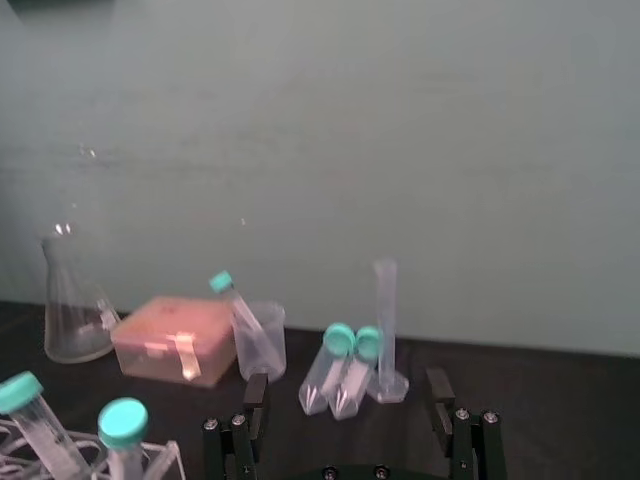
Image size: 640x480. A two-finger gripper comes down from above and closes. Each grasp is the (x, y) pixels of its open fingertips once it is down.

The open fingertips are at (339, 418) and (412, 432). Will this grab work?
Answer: No

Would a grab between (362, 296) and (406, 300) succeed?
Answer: Yes

